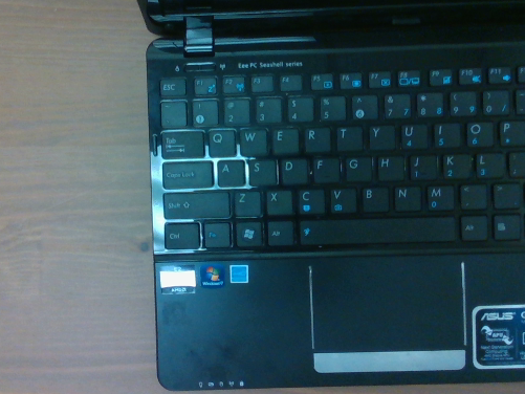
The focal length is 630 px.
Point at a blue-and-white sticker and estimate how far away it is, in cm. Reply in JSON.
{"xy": [518, 335], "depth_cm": 30.0}
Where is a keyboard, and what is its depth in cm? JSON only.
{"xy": [353, 159], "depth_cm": 30.5}
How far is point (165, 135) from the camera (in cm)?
30.8
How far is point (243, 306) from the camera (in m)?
0.302
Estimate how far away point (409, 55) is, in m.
0.308
